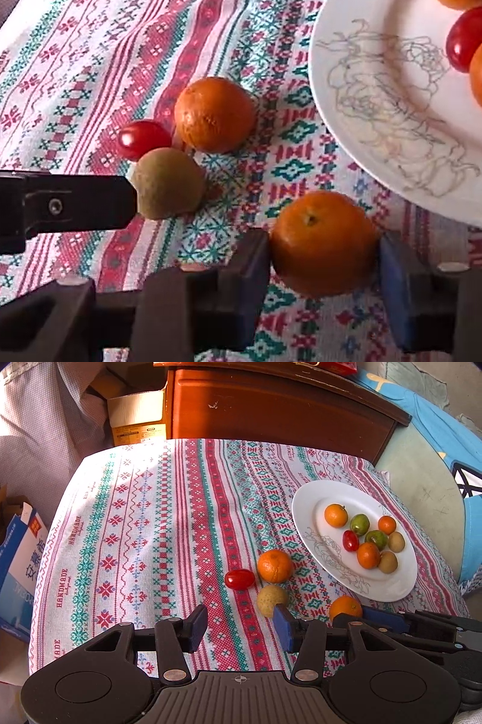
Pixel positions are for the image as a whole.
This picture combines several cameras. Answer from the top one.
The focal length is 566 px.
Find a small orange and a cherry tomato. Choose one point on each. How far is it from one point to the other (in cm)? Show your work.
Small orange: at (323, 244), depth ~ 13.4 cm
Cherry tomato: at (143, 138), depth ~ 22.9 cm
Gap across the image ~ 7.8 cm
Depth gap = 22.9 - 13.4 = 9.5 cm
Distance = sqrt(gap across the image**2 + depth gap**2) = sqrt(7.8**2 + 9.5**2) = 12.3 cm
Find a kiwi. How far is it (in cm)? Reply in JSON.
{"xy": [169, 181], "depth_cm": 20.2}
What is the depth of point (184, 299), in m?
0.084
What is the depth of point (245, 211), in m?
0.204
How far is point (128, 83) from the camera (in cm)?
28.2
